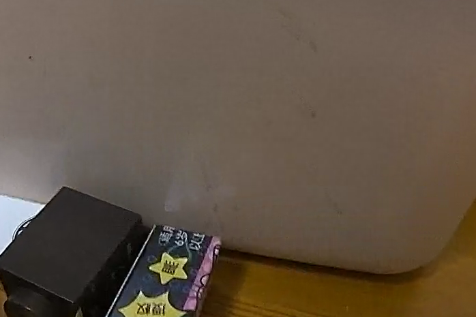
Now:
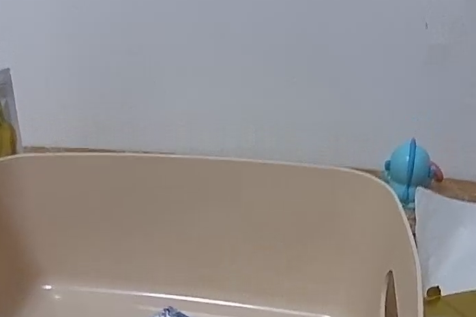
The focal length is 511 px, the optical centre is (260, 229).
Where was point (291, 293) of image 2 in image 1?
hidden
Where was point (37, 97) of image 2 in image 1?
out of view
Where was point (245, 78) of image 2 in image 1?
out of view
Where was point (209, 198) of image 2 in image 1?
out of view
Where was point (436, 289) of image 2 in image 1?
out of view
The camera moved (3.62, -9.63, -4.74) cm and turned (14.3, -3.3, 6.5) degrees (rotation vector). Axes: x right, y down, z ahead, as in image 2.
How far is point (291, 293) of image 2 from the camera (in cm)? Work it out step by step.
In image 1: hidden, so can't triangulate
Estimated depth ≈ 36.9 cm
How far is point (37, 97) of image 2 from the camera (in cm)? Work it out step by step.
In image 1: out of view, so can't triangulate
Estimated depth ≈ 64.2 cm
